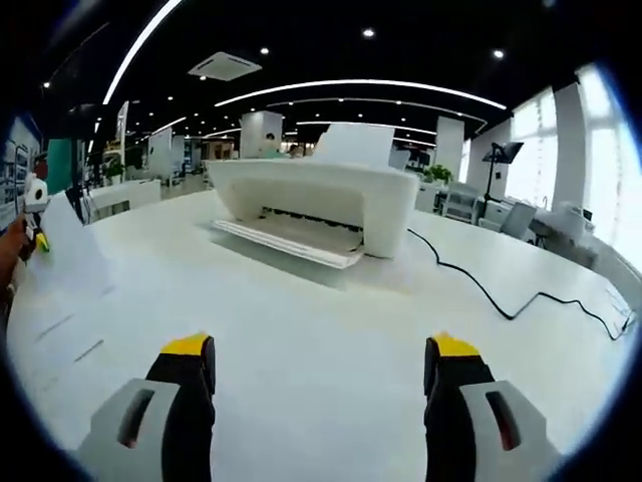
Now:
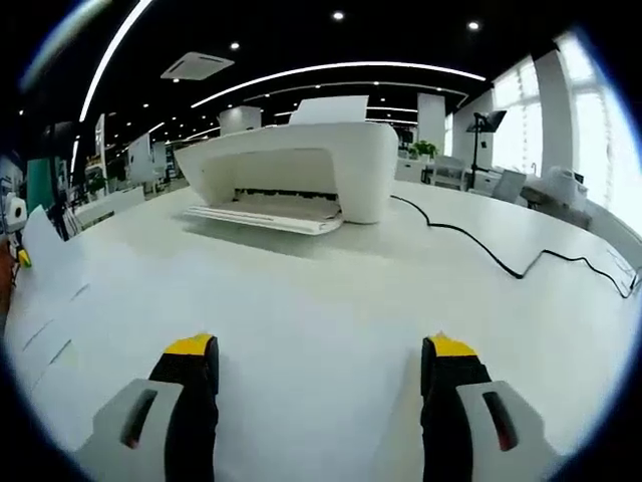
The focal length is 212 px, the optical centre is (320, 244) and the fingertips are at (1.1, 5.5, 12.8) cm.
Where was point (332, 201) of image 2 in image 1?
[354, 232]
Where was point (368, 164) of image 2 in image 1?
[393, 210]
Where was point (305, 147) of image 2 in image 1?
[337, 185]
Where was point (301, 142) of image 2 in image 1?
[334, 180]
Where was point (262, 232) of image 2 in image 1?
[289, 256]
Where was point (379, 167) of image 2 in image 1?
[402, 214]
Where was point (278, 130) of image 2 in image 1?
[313, 165]
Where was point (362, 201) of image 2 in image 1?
[384, 241]
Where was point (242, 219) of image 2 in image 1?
[273, 244]
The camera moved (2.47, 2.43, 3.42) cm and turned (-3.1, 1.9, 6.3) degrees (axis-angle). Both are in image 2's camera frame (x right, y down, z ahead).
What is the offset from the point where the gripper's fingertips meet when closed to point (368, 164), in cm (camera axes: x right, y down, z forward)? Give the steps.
In image 1: (393, 210)
Lens distortion: too large to triangulate
Estimated depth ~ 23.3 cm
Right of the camera ~ 5.7 cm
Down from the camera ~ -9.5 cm
Offset = (right, down, depth) - fingertips = (5.7, -9.5, 23.3) - (1.1, 5.5, 12.8) = (4.6, -15.0, 10.5) cm
Between the fingers? no
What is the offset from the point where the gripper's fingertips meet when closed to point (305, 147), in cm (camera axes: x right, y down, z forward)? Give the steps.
In image 1: (337, 185)
Lens distortion: too large to triangulate
Estimated depth ~ 24.2 cm
Right of the camera ~ -1.8 cm
Down from the camera ~ -12.0 cm
Offset = (right, down, depth) - fingertips = (-1.8, -12.0, 24.2) - (1.1, 5.5, 12.8) = (-2.9, -17.5, 11.4) cm
Between the fingers? no
